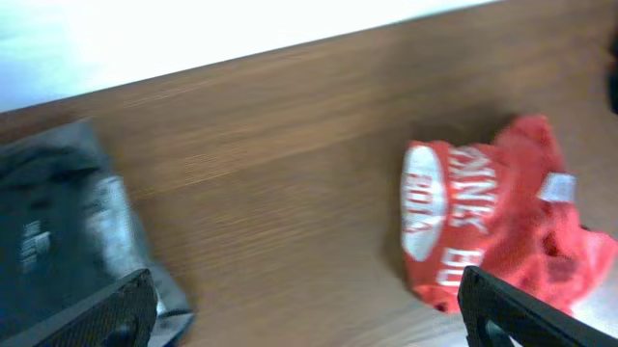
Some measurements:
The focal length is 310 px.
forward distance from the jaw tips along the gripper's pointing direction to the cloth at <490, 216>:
22.8 cm
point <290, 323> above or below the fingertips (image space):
below
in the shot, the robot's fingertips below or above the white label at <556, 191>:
below
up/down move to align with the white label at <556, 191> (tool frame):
11.2 cm down
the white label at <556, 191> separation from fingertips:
41.0 cm
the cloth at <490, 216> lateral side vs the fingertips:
right
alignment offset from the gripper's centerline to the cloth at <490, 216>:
20.5 cm right; 12.8 cm down
